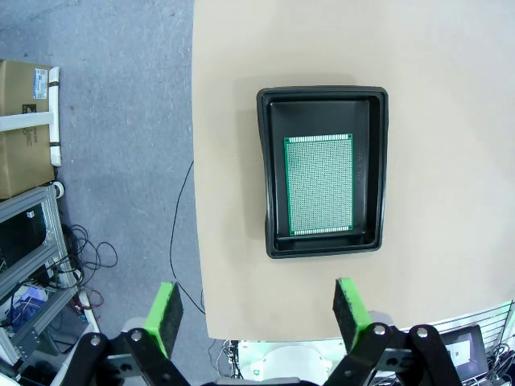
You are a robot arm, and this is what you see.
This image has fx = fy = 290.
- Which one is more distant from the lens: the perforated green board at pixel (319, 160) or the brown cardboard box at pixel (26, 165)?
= brown cardboard box
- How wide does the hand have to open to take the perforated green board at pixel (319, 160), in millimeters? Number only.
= 79
